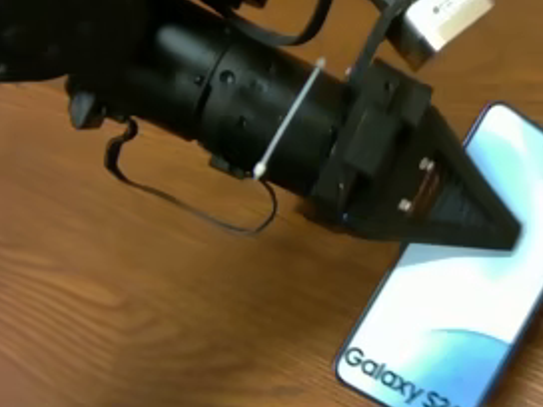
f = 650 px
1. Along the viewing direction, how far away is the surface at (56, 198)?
0.645 m
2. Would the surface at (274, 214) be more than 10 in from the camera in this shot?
yes
